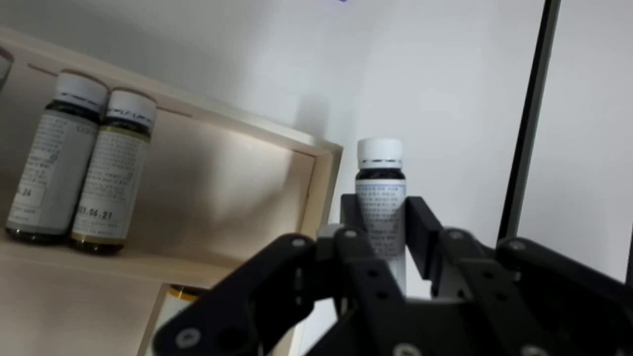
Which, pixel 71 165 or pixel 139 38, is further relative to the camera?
pixel 139 38

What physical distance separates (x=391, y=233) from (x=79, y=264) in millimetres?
145

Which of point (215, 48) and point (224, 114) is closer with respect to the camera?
point (224, 114)

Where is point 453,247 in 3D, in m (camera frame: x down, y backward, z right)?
(0.023, -0.121, 0.045)

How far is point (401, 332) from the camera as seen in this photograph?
0.244 ft

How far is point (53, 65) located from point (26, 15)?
0.127 feet

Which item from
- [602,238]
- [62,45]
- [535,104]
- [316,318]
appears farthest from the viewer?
[602,238]

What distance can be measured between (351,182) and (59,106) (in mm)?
169

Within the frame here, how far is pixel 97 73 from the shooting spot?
0.18 m

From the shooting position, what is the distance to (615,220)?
35.7 centimetres

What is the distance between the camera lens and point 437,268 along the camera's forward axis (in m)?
0.13

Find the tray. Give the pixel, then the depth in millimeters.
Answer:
[322,188], 225 millimeters

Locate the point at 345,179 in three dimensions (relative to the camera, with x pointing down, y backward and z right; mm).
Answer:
(0, -249, 19)

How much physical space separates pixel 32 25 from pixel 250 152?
128mm

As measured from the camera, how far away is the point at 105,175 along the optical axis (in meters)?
0.17

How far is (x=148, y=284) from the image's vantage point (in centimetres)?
19.7

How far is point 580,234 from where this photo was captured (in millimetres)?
336

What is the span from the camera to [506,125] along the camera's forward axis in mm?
308
